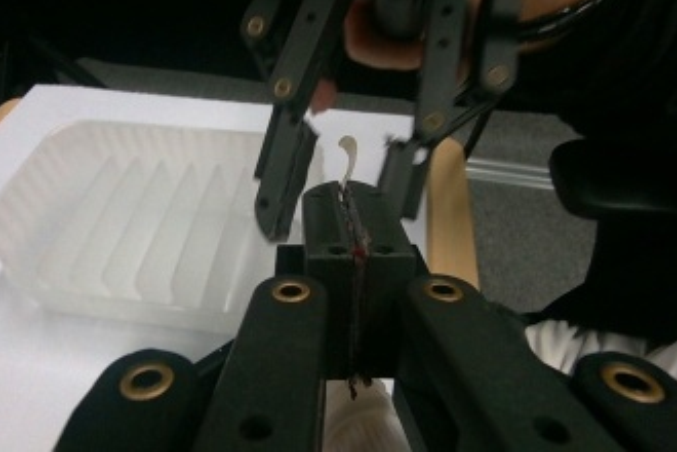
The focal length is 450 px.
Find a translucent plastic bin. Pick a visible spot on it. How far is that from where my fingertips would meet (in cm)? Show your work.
Where the fingertips would meet: pixel (340, 231), depth ≈ 11.2 cm
Translucent plastic bin: pixel (120, 231), depth ≈ 33.9 cm
Forward = object depth - fingertip depth = 33.9 - 11.2 = 22.7 cm
Right of the fingertips ≈ -14.6 cm
Down from the fingertips ≈ 1.3 cm
Total distance = √(forward² + right² + down²) = √(22.7² + (-14.6)² + 1.3²) = 27.0 cm
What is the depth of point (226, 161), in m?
0.379
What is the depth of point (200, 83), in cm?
147.4
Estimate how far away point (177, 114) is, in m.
0.525
